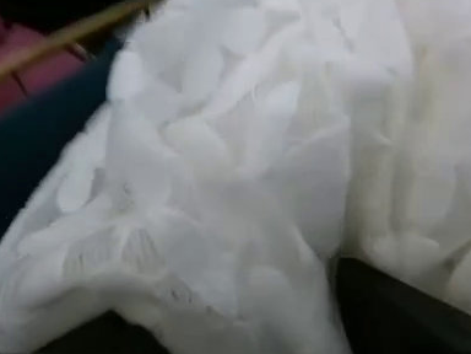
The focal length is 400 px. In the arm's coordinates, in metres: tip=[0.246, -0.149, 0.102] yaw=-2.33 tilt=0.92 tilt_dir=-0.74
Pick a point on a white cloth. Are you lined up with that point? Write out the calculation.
White cloth: pixel (321, 130)
Going straight down, the gripper lands at: (262, 273)
Error right in the image ~ 0.010 m
Error up in the image ~ 0.014 m
Image right, in the arm's axes = (cos(yaw), sin(yaw)) = (cos(-2.33), sin(-2.33)) = (-0.688, -0.725)
Image up, in the arm's axes = (-sin(yaw), cos(yaw)) = (0.725, -0.688)
Move = error right * image right + error up * image up = 0.010 * (-0.688, -0.725) + 0.014 * (0.725, -0.688) = (0.003, -0.017) m
Target = tip + move = (0.246, -0.149) + (0.003, -0.017) = (0.249, -0.166) m
Length of the move = sqrt(0.003**2 + (-0.017)**2) = 0.017 m
Lined up (within 0.02 m)? 0.017 < 0.02, so yes
